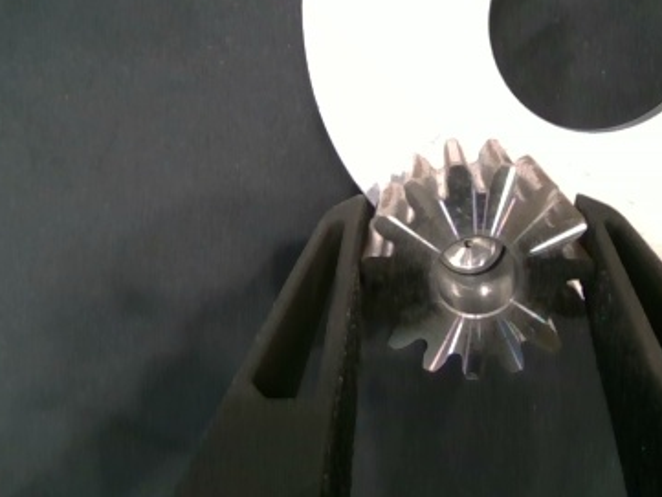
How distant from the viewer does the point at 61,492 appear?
21.2 centimetres

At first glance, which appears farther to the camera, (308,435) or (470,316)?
(470,316)

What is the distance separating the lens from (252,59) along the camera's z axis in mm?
154

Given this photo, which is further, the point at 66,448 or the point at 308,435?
the point at 66,448

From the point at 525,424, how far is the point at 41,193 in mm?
153

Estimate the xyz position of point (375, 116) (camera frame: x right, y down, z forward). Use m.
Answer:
(0.011, -0.032, 0.145)

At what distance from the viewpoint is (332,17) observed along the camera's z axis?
14.2 cm

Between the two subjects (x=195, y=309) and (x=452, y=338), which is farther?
(x=195, y=309)

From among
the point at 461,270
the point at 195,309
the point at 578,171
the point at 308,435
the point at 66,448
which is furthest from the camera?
the point at 66,448

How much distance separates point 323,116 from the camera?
0.149 metres

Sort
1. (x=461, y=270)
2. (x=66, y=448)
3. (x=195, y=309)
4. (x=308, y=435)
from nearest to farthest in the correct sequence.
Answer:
(x=308, y=435)
(x=461, y=270)
(x=195, y=309)
(x=66, y=448)

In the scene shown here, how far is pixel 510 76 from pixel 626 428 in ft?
0.287

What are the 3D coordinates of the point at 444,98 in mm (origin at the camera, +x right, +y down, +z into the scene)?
(28, -36, 141)

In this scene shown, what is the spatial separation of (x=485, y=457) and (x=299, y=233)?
0.278 ft

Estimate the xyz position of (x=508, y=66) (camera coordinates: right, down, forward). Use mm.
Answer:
(43, -44, 138)

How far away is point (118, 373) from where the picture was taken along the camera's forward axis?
19.3 centimetres

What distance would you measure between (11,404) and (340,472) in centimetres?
16.4

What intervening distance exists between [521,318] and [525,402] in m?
0.072

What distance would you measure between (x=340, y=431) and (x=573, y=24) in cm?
10.8

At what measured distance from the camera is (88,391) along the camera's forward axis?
197 mm

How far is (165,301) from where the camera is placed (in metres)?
0.181

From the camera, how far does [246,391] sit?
79mm

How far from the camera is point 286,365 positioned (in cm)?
8.8
